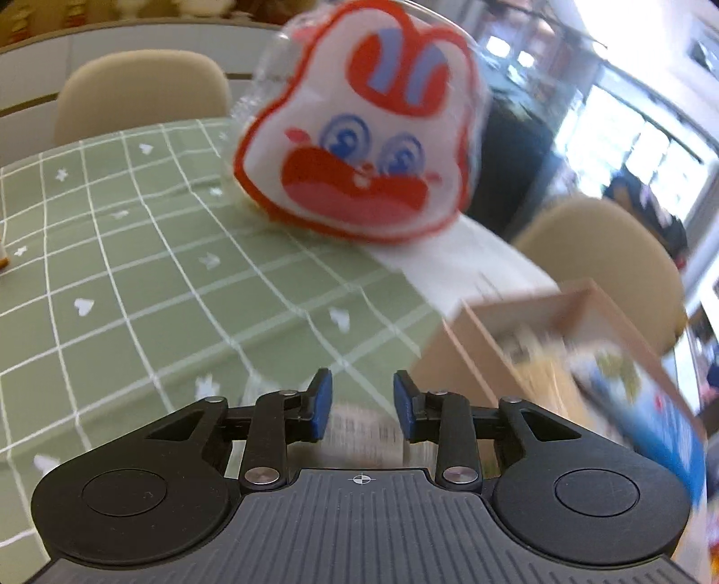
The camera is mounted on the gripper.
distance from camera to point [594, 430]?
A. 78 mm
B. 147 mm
B
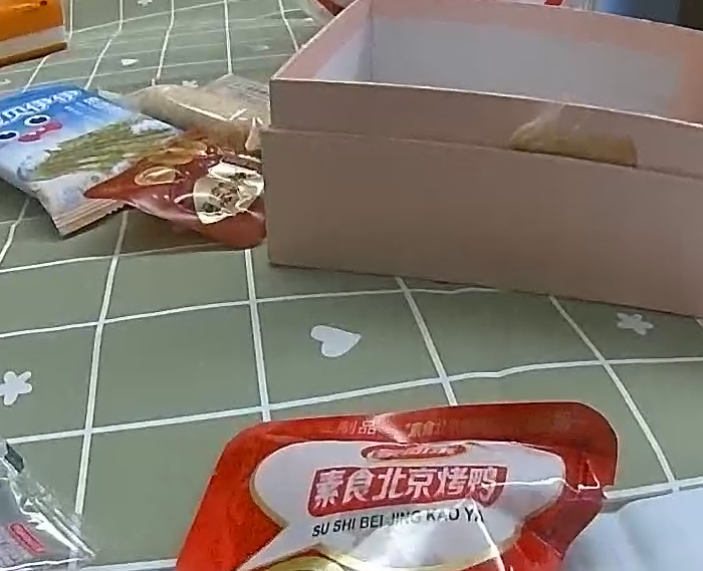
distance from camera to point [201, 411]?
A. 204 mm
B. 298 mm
A
